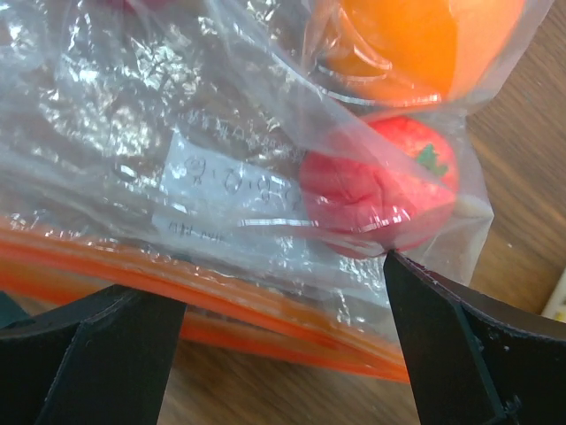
- the spot at x=429, y=285 distance from viewpoint: 10.3 centimetres
- the spot at x=524, y=351 distance from viewpoint: 6.1 centimetres
- the spot at x=397, y=213 distance from viewpoint: 13.3 centimetres
- the spot at x=221, y=399 distance from viewpoint: 17.3 centimetres
